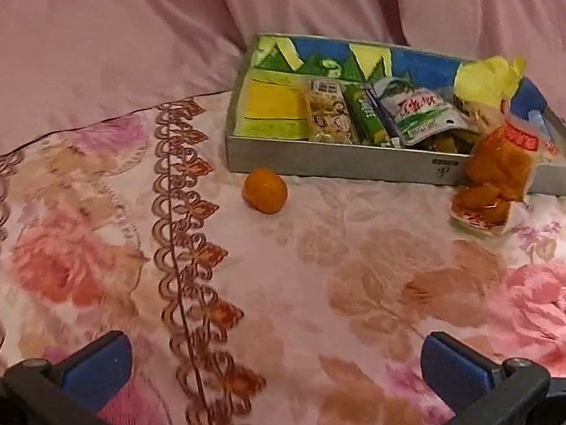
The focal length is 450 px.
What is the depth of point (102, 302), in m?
0.272
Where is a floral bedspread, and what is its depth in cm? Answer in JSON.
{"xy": [275, 335], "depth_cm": 26.6}
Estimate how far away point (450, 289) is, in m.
0.296
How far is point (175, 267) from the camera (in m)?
0.299
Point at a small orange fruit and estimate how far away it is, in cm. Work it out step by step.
Pixel: (265, 191)
Opposite edges: (244, 180), (285, 201)
Size in pixels = √((285 − 244)² + (201 − 180)²) = 46 px
Physical size ≈ 3.4 cm
Distance = focal length × physical size / size in pixels = 450 × 3.4 / 46 = 33.3 cm
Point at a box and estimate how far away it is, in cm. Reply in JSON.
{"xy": [289, 158], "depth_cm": 36.9}
